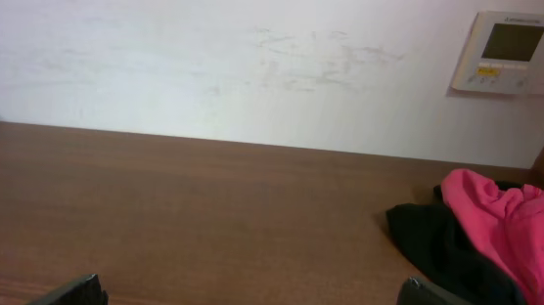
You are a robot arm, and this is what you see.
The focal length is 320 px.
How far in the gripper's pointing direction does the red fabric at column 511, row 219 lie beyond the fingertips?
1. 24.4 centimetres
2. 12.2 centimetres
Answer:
1
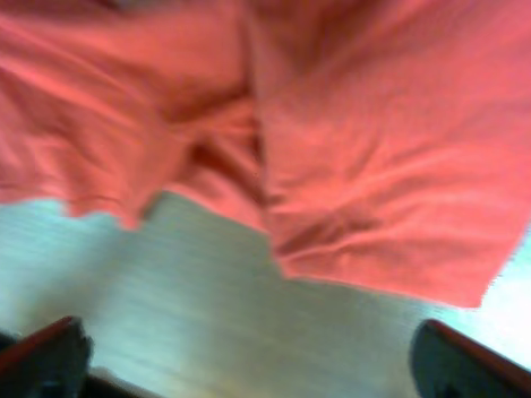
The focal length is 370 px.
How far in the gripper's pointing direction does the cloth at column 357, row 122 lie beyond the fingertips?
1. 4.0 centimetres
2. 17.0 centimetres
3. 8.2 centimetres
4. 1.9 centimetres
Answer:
3
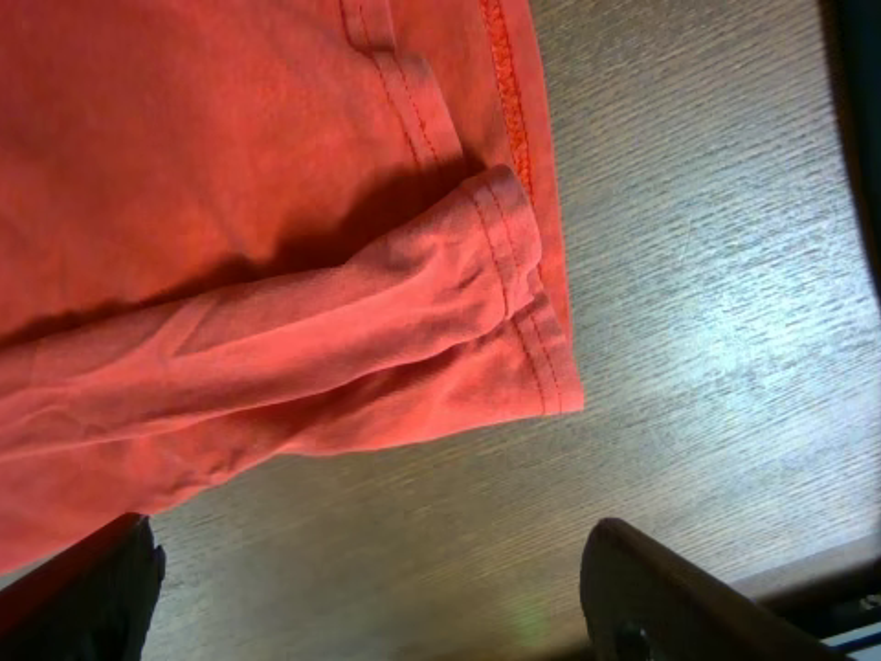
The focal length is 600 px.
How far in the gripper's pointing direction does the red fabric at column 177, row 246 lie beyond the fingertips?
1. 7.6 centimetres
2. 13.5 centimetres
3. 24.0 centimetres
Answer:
2
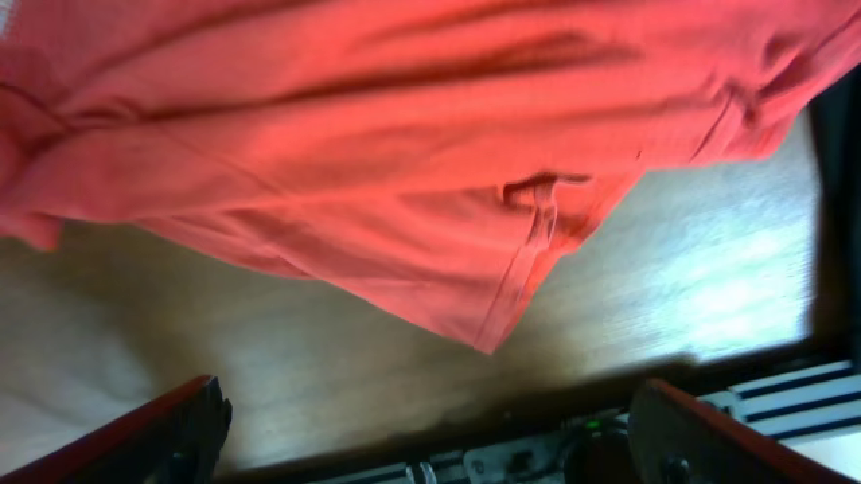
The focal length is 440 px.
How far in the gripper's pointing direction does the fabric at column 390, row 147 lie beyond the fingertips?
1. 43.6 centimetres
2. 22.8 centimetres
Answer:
2
